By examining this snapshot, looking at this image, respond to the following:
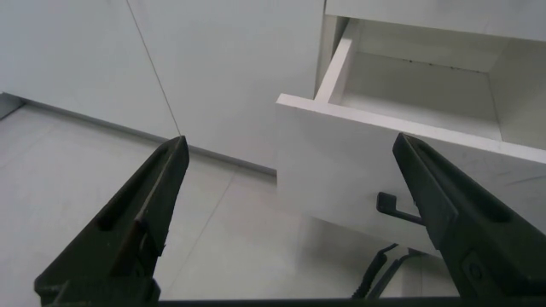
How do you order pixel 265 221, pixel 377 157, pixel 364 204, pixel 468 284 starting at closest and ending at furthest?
1. pixel 468 284
2. pixel 377 157
3. pixel 364 204
4. pixel 265 221

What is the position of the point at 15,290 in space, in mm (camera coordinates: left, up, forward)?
(605, -328, 685)

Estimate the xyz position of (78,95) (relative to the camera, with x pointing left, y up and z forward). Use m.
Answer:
(0.561, 0.174, 0.845)

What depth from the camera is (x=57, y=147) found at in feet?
3.167

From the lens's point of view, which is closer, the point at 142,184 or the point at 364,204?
the point at 142,184

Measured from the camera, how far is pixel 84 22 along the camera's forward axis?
621 mm

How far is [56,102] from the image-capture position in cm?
92.4

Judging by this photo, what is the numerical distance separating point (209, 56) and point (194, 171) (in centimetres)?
42.5

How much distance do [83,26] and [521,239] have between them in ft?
2.610

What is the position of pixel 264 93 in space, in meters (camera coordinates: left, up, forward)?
(0.009, 0.125, 0.582)

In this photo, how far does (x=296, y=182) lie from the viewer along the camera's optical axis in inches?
14.93

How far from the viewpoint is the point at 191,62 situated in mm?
591

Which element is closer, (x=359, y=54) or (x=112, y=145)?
(x=359, y=54)

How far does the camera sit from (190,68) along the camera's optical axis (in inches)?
23.77

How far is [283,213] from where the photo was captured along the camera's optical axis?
0.782 m

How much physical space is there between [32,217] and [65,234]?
12.7cm

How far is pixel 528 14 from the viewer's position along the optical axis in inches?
13.41

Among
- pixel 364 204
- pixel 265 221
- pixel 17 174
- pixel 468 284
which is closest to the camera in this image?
pixel 468 284

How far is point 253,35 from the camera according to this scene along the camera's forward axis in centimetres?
49.5

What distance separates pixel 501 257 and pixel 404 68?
62.8cm

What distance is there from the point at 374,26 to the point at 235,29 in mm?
305

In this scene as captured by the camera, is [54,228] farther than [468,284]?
Yes

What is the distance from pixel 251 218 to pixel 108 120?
0.542 metres
